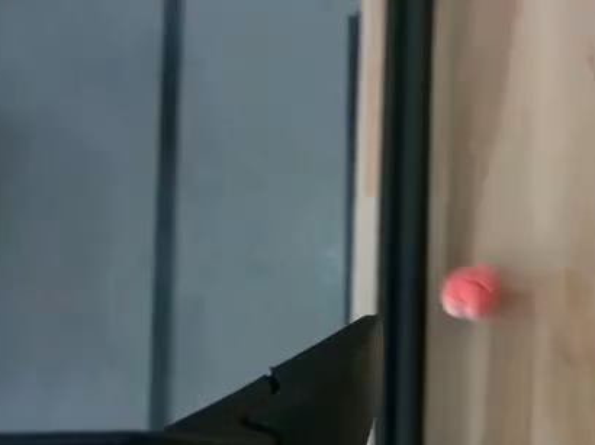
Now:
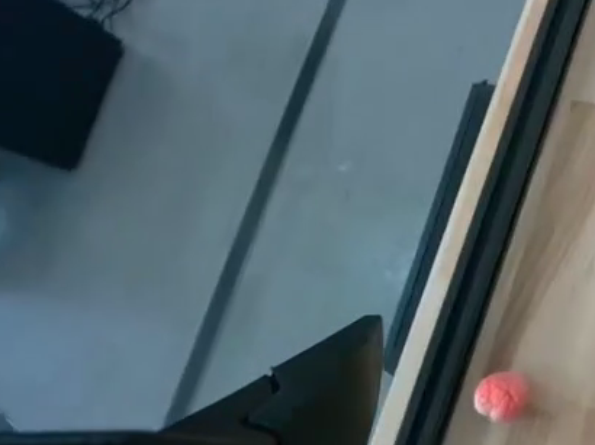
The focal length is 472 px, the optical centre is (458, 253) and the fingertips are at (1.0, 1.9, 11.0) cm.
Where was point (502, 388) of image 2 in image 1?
[469, 280]
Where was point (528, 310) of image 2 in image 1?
[474, 197]
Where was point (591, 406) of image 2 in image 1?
[568, 267]
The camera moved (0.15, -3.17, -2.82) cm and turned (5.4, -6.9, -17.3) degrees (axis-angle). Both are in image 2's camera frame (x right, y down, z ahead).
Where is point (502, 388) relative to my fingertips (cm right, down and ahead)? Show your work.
In image 1: (469, 280)
Lens distortion: small
Without the rotation = (469, 280) rotated by (-5.4, 6.9, 17.3) degrees = (510, 336)
Disparity in y = 336 − 388 = -52 px
Pixels from centre = 336 − 253 = 83 px
Depth = (focal length × move down − pixels from centre × move ahead) / disparity = (472 × (-3.17) − 83 × (-2.82)) / (-52) = (-1496.24 − (-234.06)) / (-52) = -1262.18 / (-52) = 24.3 cm
Right of the camera = (x − centre x) × depth / focal length = (502 − 458) × 24.3 / 472 = 2.3 cm
Down from the camera = (y − centre y) × depth / focal length = (388 − 253) × 24.3 / 472 = 7.0 cm
From the fingertips = (right, down, depth) − fingertips = (2.3, 7.0, 24.3) − (1.0, 1.9, 11.0) = (1.3, 5.1, 13.3) cm
Would the fingertips close on that exact spot? no
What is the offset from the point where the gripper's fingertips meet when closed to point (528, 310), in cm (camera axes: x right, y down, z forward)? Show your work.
In image 1: (474, 197)
Lens distortion: small
Without the rotation = (474, 197) rotated by (-5.4, 6.9, 17.3) degrees = (540, 257)
Disparity in y = 257 − 310 = -53 px
Pixels from centre = 257 − 253 = 4 px
Depth = (focal length × move down − pixels from centre × move ahead) / disparity = (472 × (-3.17) − 4 × (-2.82)) / (-53) = (-1496.24 − (-11.28)) / (-53) = -1484.96 / (-53) = 28.0 cm
Right of the camera = (x − centre x) × depth / focal length = (528 − 458) × 28.0 / 472 = 4.2 cm
Down from the camera = (y − centre y) × depth / focal length = (310 − 253) × 28.0 / 472 = 3.4 cm
From the fingertips = (right, down, depth) − fingertips = (4.2, 3.4, 28.0) − (1.0, 1.9, 11.0) = (3.2, 1.5, 17.0) cm
Would the fingertips close on that exact spot? no
